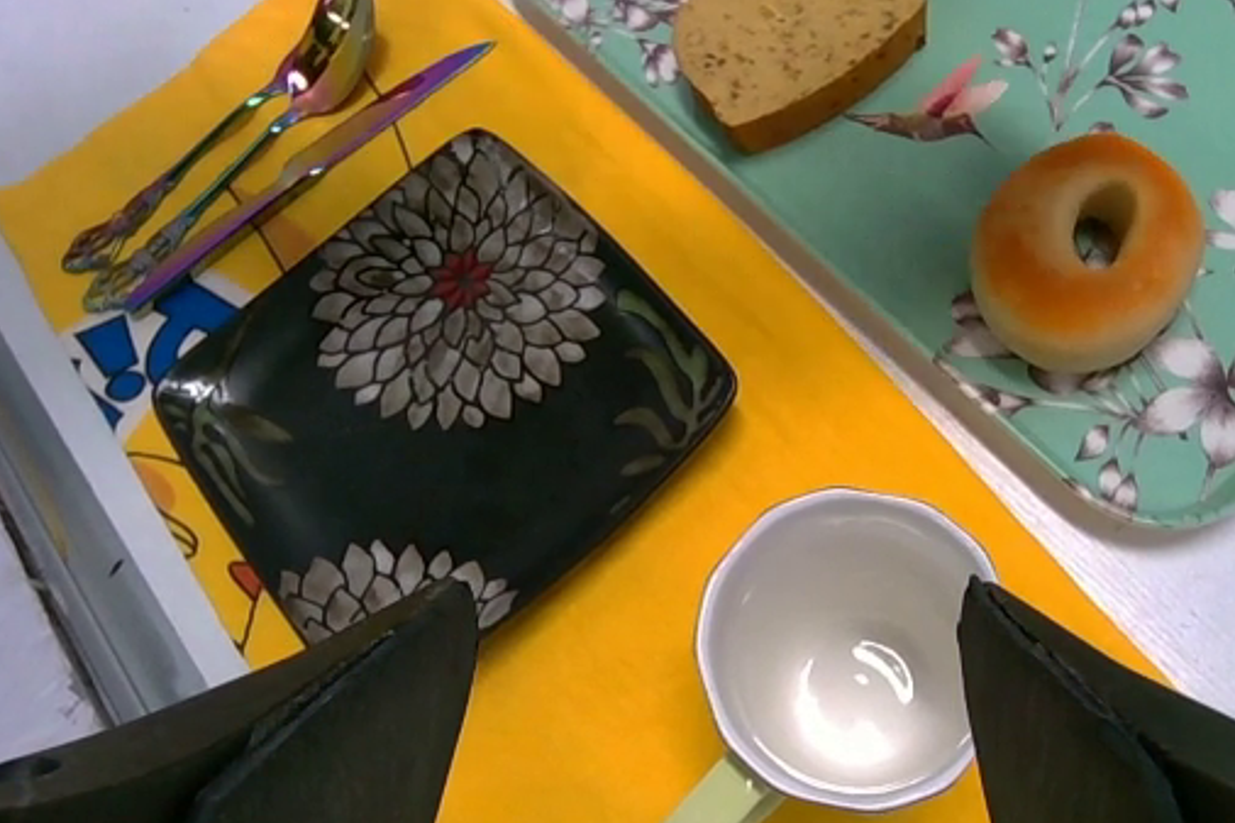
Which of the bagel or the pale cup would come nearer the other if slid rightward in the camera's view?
the pale cup
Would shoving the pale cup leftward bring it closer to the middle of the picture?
yes
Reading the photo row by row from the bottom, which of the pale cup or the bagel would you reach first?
the pale cup
